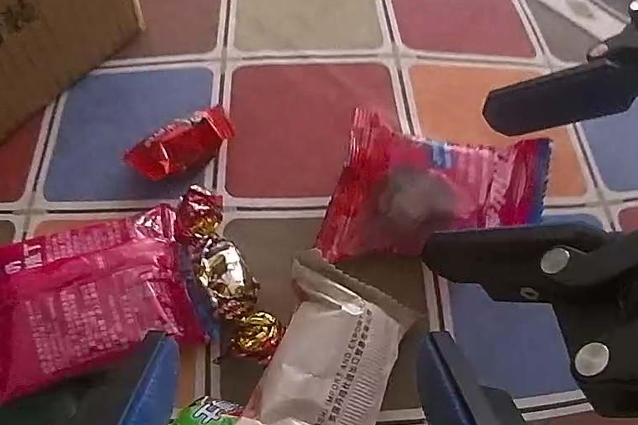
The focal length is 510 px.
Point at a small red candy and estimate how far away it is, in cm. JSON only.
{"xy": [178, 145], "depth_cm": 17.9}
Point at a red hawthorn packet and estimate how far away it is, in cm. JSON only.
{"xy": [429, 187], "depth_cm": 15.6}
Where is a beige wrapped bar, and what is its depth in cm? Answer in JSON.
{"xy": [329, 395], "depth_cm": 12.2}
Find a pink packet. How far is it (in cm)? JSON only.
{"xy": [78, 303], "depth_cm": 14.5}
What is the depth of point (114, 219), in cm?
18.3
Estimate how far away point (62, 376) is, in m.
0.137
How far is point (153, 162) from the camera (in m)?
0.176
